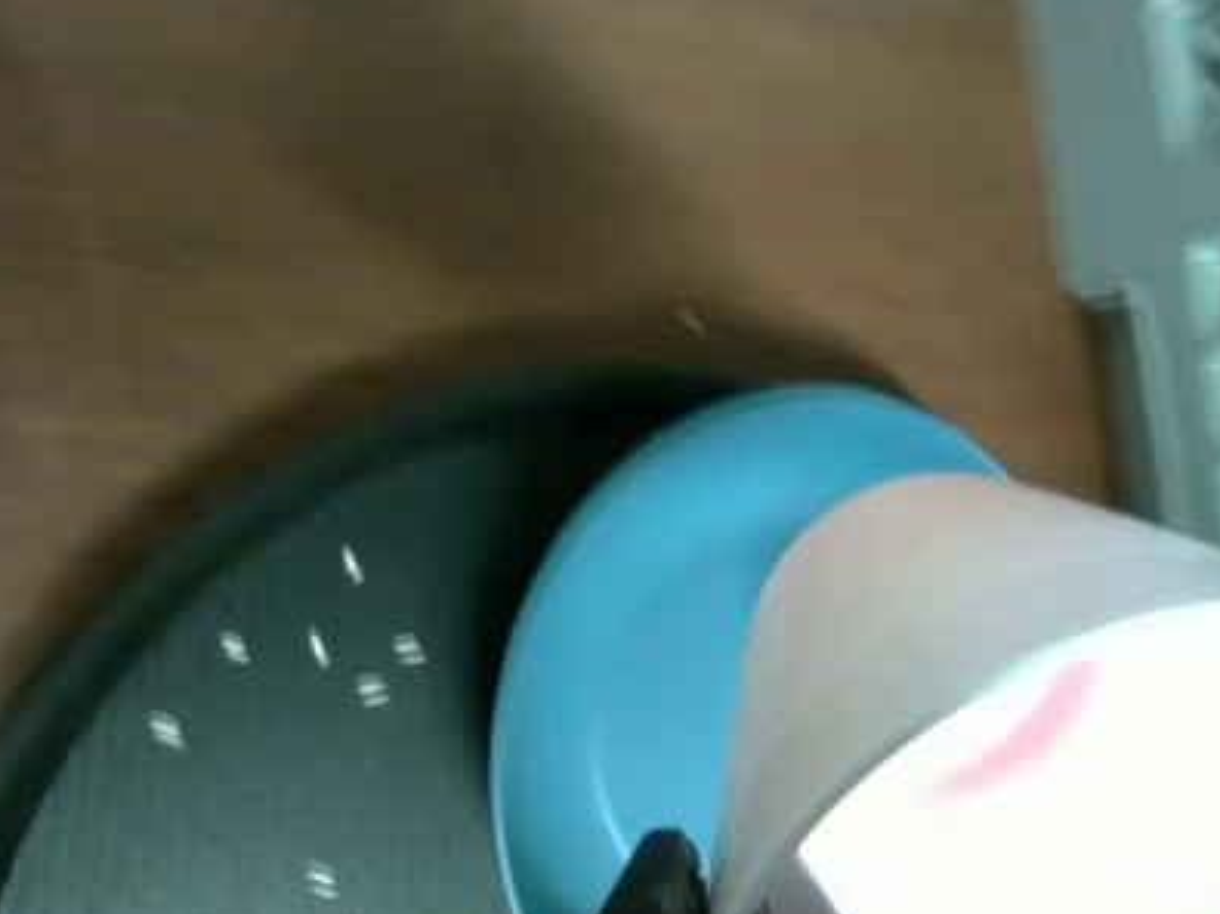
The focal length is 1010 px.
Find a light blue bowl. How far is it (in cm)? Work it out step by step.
Pixel: (625, 662)
Opposite edges: (504, 871), (865, 392)
Apparent size = √((865 - 504)² + (871 - 392)²) = 600 px
True size ≈ 16.4 cm
Distance = focal length × true size / apparent size = 1010 × 16.4 / 600 = 27.6 cm
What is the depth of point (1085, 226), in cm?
39.6
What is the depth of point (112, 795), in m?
0.24
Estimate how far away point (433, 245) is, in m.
0.29
